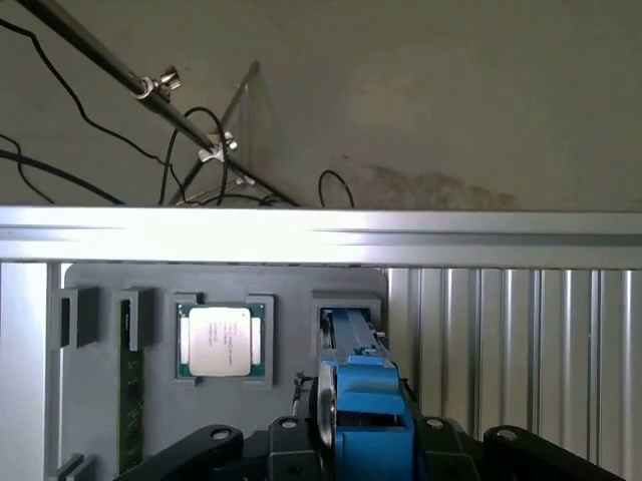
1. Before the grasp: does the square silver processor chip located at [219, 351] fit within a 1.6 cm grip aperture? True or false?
false
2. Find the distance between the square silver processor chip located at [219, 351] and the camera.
24.0 cm
